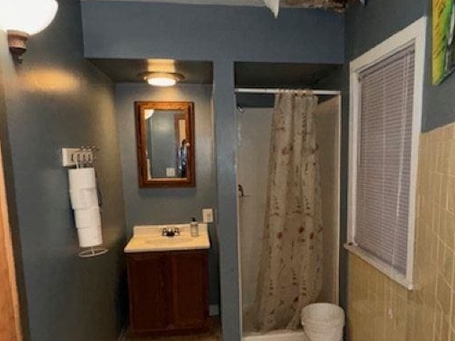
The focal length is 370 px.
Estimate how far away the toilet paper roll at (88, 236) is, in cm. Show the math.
Edge pixels: (77, 238), (102, 238)
Physical size ≈ 13.2 cm
Apparent size = 102 - 77 = 25 px
Distance from the camera = focal length · physical size / apparent size = 370 · 13.2 / 25 = 195.4 cm
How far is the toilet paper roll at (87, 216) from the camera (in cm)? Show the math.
Edge pixels: (74, 219), (100, 216)
Physical size ≈ 13.9 cm
Apparent size = √((100 - 74)² + (219 - 216)²) = 26 px
Distance from the camera = focal length · physical size / apparent size = 370 · 13.9 / 26 = 197.8 cm
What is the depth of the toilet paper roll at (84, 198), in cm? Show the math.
Edge pixels: (70, 201), (97, 196)
Physical size ≈ 14.5 cm
Apparent size = √((97 - 70)² + (201 - 196)²) = 27 px
Distance from the camera = focal length · physical size / apparent size = 370 · 14.5 / 27 = 198.7 cm
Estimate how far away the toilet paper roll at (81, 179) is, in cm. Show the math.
Edge pixels: (68, 178), (95, 178)
Physical size ≈ 14.3 cm
Apparent size = 95 - 68 = 27 px
Distance from the camera = focal length · physical size / apparent size = 370 · 14.3 / 27 = 196.0 cm
